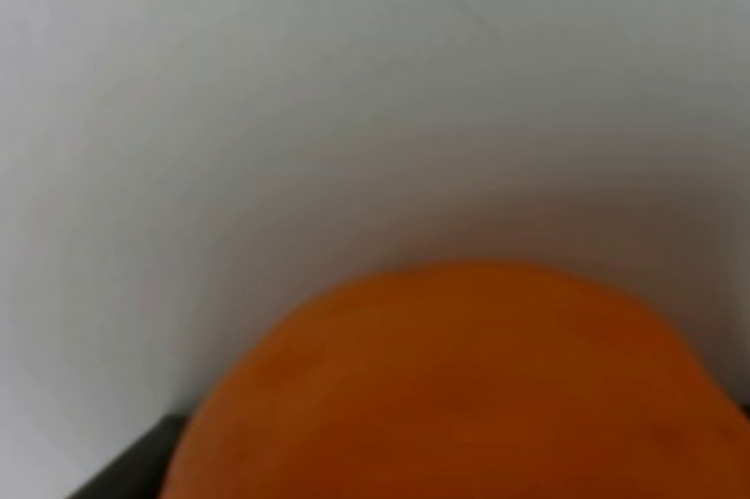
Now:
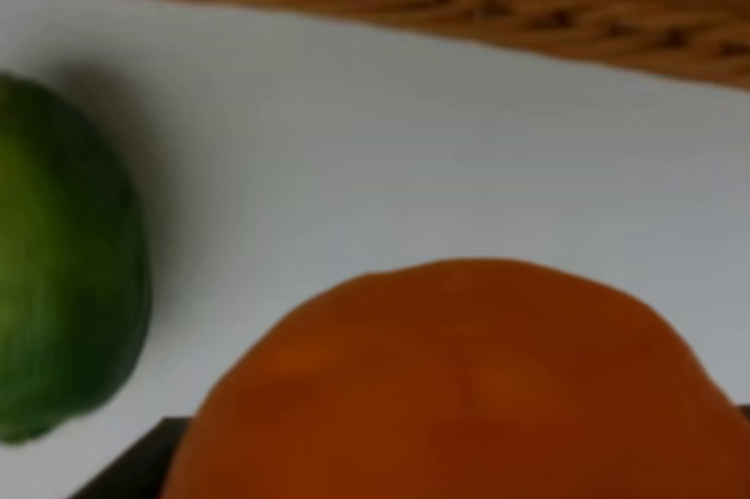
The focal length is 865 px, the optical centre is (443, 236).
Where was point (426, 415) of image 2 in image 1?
moved
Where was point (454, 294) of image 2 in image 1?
moved
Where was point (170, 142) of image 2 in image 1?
out of view
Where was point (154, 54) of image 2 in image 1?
out of view
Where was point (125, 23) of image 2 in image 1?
out of view
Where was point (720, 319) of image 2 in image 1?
out of view
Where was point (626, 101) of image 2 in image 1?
out of view
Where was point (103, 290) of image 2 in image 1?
out of view
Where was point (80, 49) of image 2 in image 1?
out of view
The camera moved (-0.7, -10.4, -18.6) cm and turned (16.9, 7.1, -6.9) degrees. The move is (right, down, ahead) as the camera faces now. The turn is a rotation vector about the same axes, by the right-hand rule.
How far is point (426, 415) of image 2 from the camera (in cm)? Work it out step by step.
Same point in image 1: it moved, so can't triangulate
Estimated depth ≈ 8.1 cm
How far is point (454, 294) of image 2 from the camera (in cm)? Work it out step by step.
Same point in image 1: it moved, so can't triangulate
Estimated depth ≈ 9.5 cm
